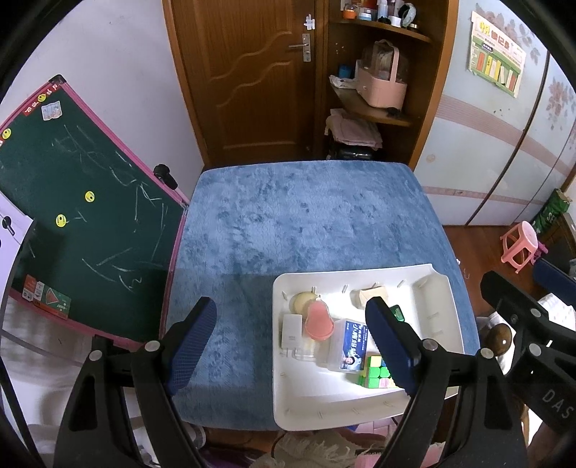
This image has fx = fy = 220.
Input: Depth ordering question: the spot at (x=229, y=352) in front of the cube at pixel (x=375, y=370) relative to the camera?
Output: No.
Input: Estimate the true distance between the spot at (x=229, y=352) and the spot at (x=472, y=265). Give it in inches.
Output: They're about 60.8in apart.
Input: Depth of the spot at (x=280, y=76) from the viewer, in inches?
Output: 41.1in or so.
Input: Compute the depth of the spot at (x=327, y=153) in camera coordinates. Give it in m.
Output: The camera is 1.492m from the spot at (x=327, y=153).
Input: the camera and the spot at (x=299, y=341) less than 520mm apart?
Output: Yes.
